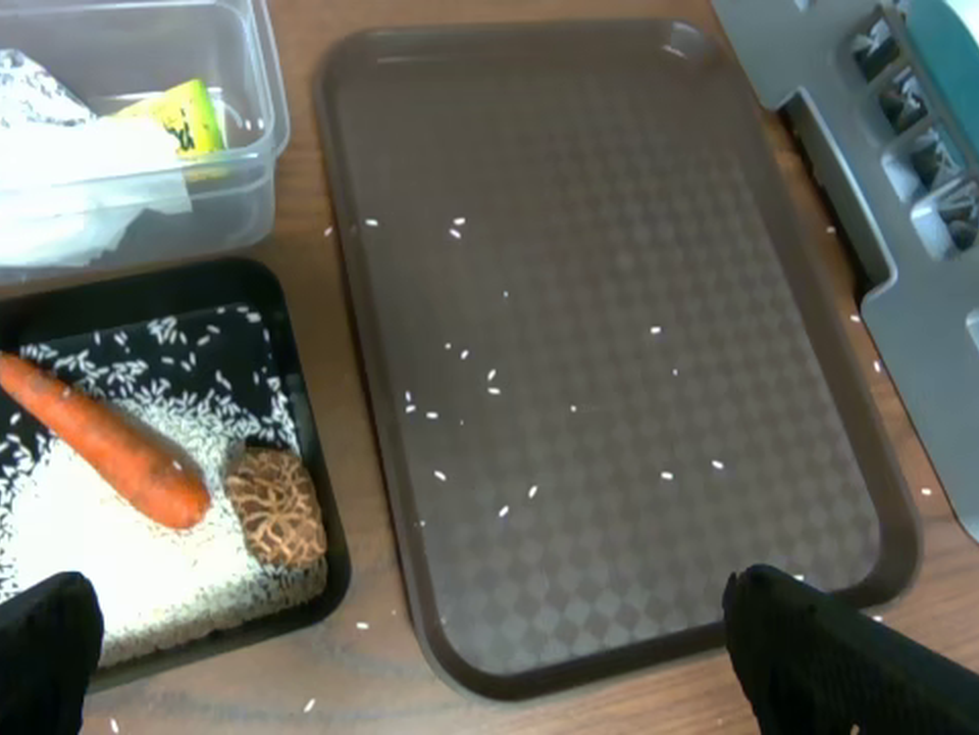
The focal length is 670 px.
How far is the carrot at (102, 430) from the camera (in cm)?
30.3
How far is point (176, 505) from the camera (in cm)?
30.7
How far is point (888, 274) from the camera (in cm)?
41.4
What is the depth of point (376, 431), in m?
0.36
